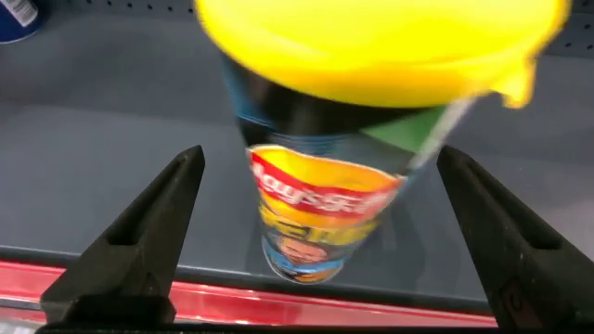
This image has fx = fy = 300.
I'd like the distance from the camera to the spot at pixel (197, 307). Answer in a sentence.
Measured from the camera, the spot at pixel (197, 307) is 9 inches away.

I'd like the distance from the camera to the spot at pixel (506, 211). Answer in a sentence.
Measured from the camera, the spot at pixel (506, 211) is 4 inches away.

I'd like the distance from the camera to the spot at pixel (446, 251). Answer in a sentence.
Measured from the camera, the spot at pixel (446, 251) is 10 inches away.

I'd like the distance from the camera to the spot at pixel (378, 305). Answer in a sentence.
Measured from the camera, the spot at pixel (378, 305) is 9 inches away.

